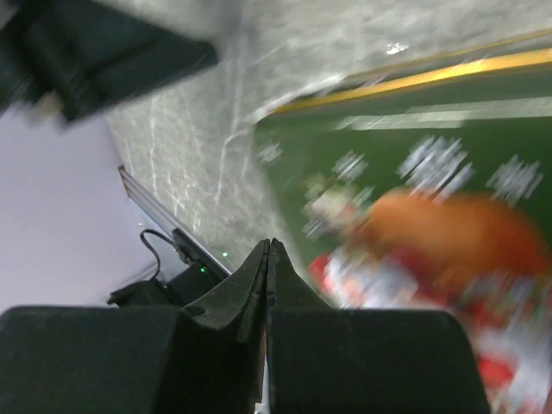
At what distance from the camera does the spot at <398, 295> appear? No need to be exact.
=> about 14 centimeters
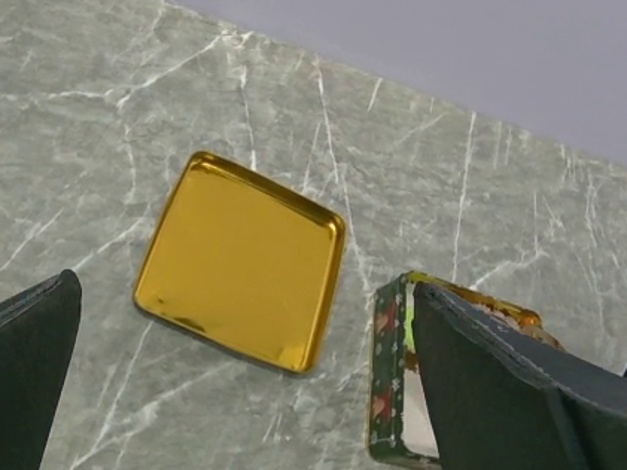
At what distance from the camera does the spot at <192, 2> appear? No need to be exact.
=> about 64 centimeters
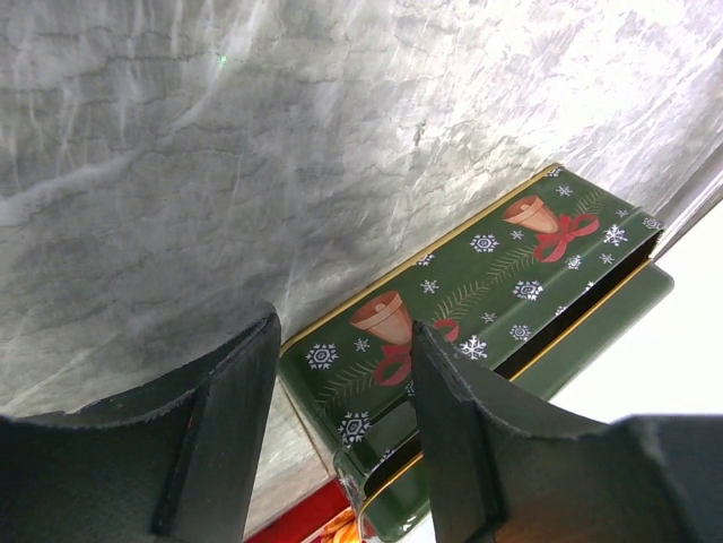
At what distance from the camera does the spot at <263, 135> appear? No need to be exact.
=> about 10 centimeters
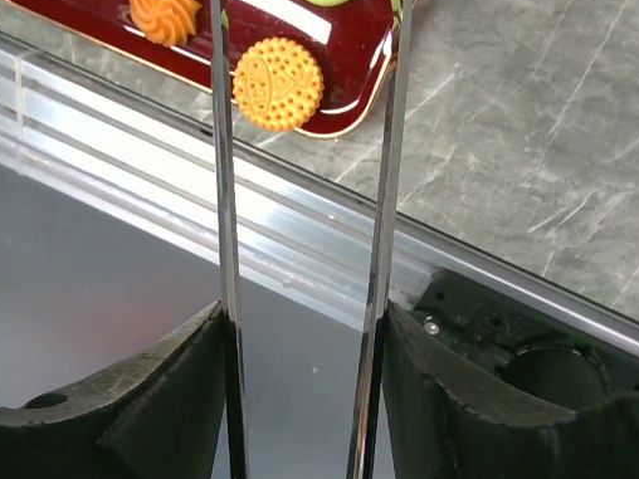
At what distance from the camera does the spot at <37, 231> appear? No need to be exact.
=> about 40 centimeters
